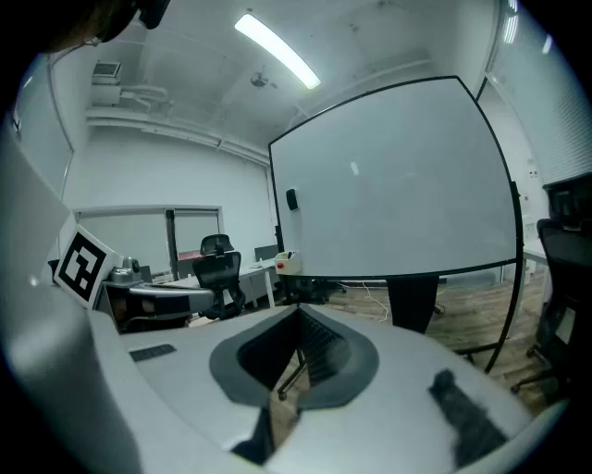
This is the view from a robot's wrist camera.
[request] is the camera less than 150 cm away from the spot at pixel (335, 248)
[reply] Yes
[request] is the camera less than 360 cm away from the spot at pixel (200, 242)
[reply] Yes
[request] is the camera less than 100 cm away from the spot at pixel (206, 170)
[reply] No
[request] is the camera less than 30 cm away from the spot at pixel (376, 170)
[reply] No
